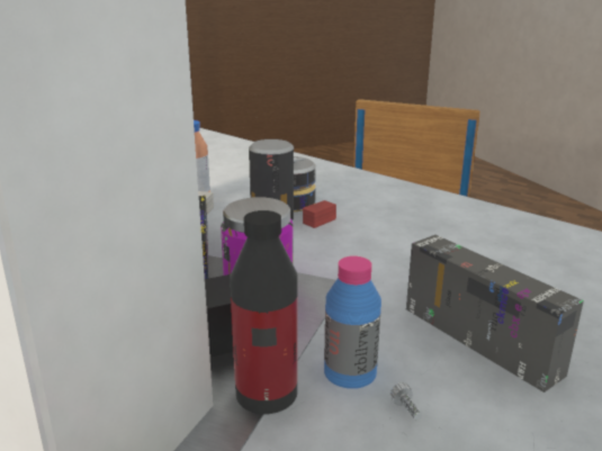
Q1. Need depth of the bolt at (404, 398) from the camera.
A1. Close to 503mm.

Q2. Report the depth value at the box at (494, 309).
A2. Depth: 550mm.

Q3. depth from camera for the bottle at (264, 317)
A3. 459mm from the camera.

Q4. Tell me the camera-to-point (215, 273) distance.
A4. Roughly 727mm from the viewpoint.

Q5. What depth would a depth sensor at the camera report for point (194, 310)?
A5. The camera is 452mm from point (194, 310).

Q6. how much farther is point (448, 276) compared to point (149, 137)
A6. Something like 223mm.

